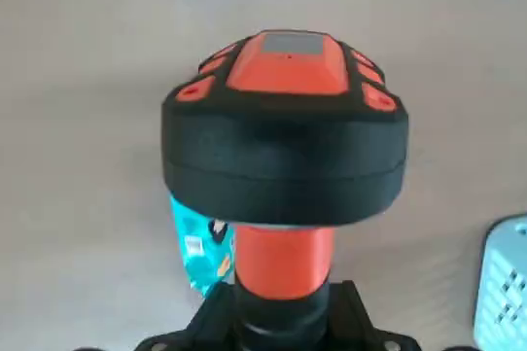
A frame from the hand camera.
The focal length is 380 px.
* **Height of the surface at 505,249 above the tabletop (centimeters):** 3.4
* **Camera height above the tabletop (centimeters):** 29.9
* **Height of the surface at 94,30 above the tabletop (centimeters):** 0.0
